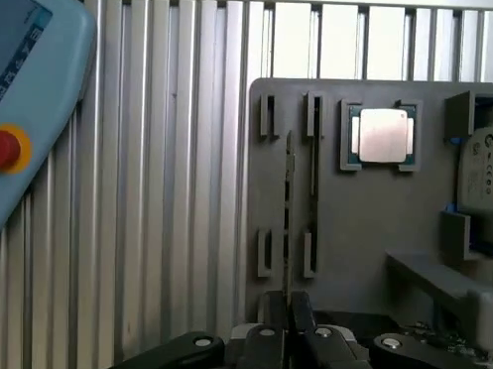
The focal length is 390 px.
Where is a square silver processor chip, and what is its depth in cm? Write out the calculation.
Pixel: (385, 131)
Edges: (385, 109), (385, 162)
Size in pixels = 162 - 109 = 53 px
Real size: about 4.1 cm
Depth = focal length * real size / size in pixels = 390 * 4.1 / 53 = 30.2 cm
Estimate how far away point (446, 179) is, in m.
0.32
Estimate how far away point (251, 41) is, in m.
0.33
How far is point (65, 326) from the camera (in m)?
0.33
